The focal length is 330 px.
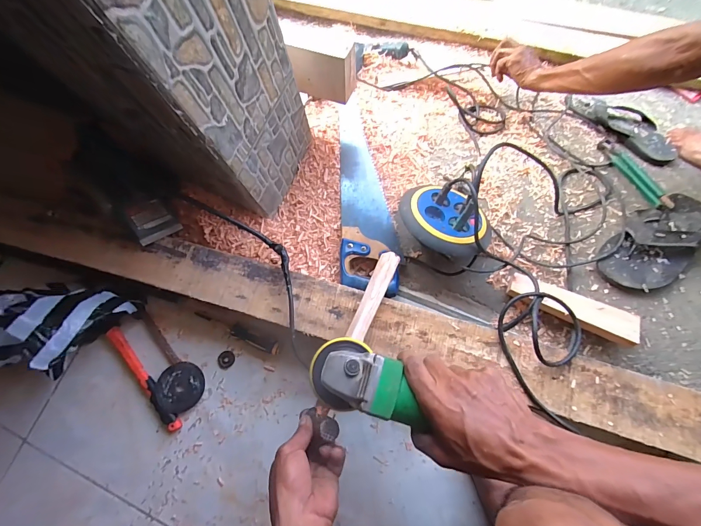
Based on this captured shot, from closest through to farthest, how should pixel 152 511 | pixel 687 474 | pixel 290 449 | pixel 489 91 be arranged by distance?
pixel 687 474, pixel 290 449, pixel 152 511, pixel 489 91

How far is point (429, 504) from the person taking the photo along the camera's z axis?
0.51 metres

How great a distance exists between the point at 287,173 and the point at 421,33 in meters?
0.75

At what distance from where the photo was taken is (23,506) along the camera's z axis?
551mm

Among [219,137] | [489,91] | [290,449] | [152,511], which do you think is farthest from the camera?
[489,91]

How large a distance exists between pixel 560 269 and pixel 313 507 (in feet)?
1.80

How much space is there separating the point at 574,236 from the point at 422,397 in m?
0.49

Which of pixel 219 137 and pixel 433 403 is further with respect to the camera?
pixel 219 137

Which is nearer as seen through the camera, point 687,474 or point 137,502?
point 687,474

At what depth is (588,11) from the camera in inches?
30.76

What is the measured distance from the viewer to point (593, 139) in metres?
0.75

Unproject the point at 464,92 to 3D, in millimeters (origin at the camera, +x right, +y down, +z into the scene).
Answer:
(281, -418, 800)

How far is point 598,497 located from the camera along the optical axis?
26.0cm

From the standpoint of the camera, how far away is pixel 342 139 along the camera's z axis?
27.69 inches

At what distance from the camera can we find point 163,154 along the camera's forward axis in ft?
1.86

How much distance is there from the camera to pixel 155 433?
1.852ft

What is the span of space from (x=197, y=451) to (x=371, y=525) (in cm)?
31.3

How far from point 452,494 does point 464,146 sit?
66.6 cm

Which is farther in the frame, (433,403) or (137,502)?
(137,502)

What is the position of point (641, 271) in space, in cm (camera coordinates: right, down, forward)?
(51.2, 1.5, 57.3)

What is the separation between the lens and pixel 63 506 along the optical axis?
21.44 inches

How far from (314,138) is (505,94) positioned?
1.760ft

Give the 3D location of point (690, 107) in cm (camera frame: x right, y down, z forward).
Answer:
(91.5, -41.7, 87.6)
